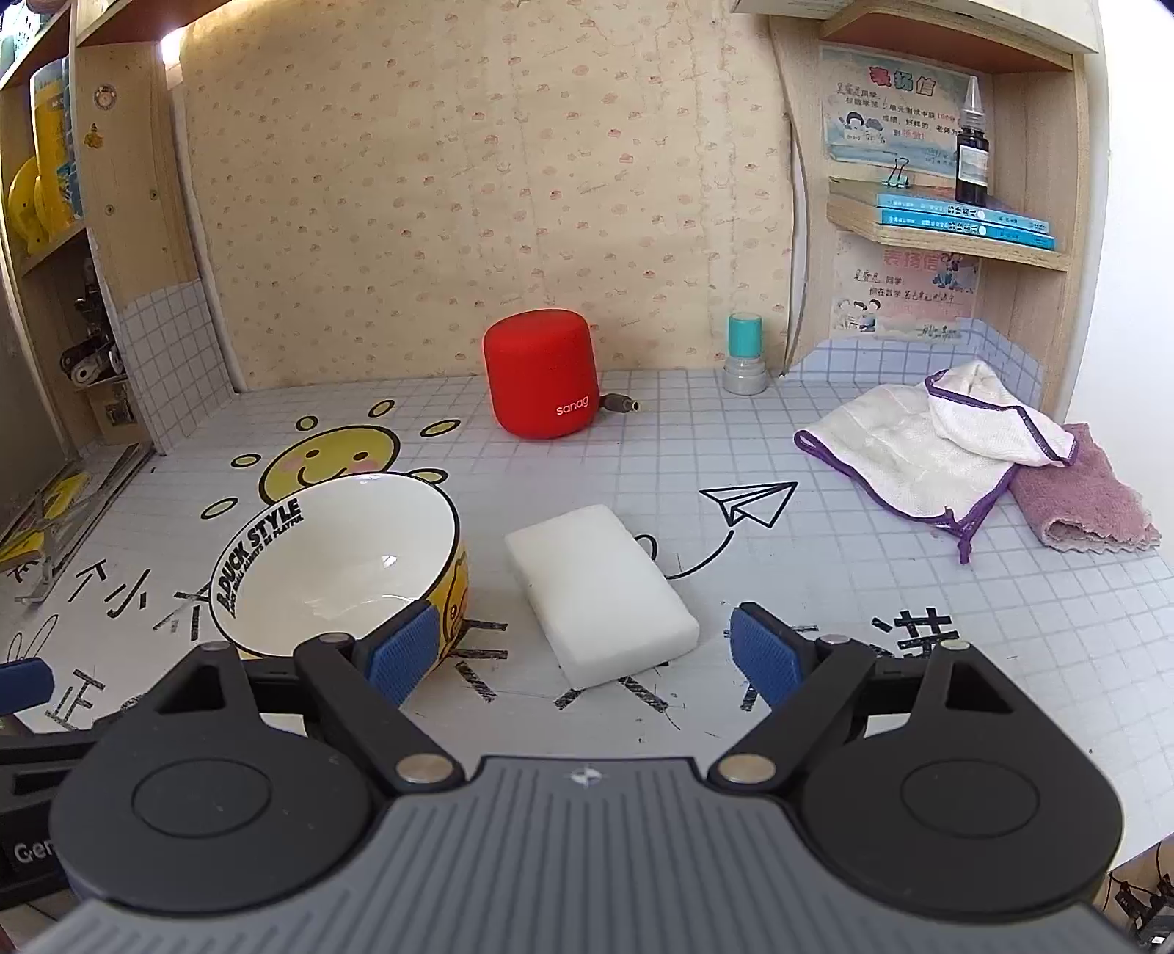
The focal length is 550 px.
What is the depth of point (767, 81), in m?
0.326
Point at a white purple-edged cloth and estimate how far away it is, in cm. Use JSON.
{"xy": [935, 448], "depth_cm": 31.9}
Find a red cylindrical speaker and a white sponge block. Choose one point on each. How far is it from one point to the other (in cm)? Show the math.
Red cylindrical speaker: at (540, 359), depth: about 36.0 cm
White sponge block: at (609, 610), depth: about 23.3 cm
Offset across the image: about 14.3 cm
Depth offset = 36.0 - 23.3 = 12.7 cm
Straight-line distance = sqrt(offset across the image^2 + depth offset^2) = sqrt(14.3^2 + 12.7^2) = 19.1 cm
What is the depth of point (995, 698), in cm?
6.3
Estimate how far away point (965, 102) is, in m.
0.233
